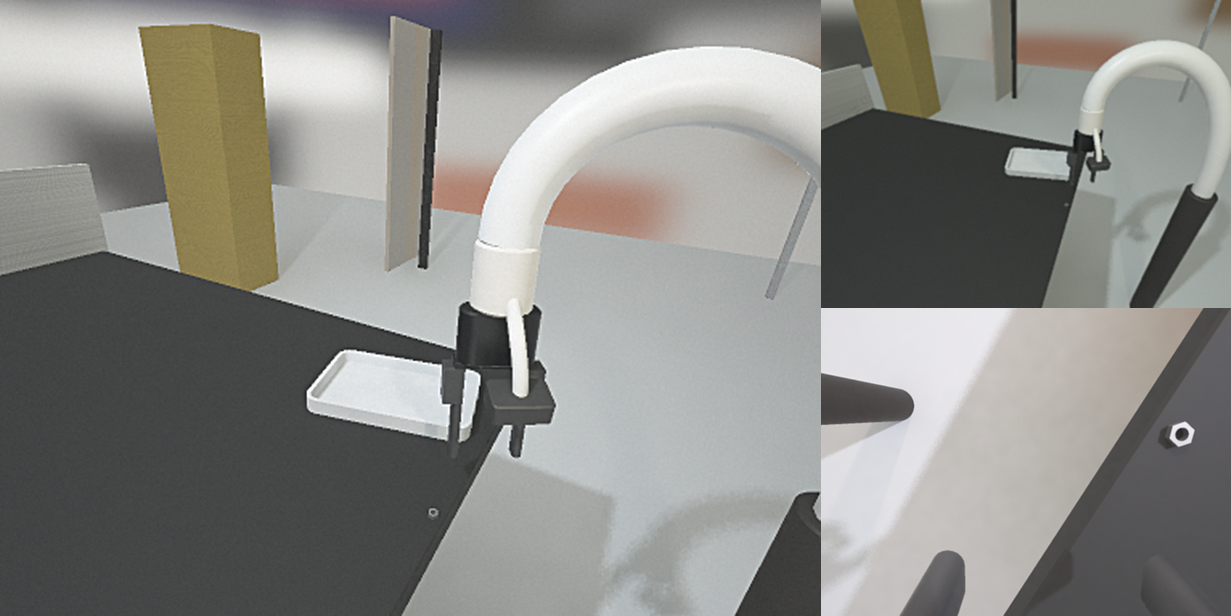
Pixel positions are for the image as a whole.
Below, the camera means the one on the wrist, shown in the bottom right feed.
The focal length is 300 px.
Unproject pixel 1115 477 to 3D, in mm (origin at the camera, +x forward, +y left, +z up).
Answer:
(144, -42, -8)

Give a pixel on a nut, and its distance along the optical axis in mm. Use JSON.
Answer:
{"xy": [1185, 436], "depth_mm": 137}

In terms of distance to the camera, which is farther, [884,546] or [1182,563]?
[884,546]

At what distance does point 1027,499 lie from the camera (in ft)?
2.899

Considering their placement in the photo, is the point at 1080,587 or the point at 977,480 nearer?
the point at 1080,587

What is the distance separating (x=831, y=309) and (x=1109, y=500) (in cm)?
96.6

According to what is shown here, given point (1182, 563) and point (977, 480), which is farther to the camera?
point (977, 480)

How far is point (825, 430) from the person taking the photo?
85.7 centimetres

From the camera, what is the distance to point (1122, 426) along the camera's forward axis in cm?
84.9

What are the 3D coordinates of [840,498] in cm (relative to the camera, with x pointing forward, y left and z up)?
(88.8, 54.8, -10.8)

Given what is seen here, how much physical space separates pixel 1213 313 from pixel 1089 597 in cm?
14.7

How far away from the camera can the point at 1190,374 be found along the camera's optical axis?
5.33 inches

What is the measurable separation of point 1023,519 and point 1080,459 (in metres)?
0.241

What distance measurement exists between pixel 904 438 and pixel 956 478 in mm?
187

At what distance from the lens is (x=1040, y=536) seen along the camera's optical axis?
0.901 metres

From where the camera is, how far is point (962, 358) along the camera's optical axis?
0.824 metres

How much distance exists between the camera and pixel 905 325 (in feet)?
2.665

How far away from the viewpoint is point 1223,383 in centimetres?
13.6
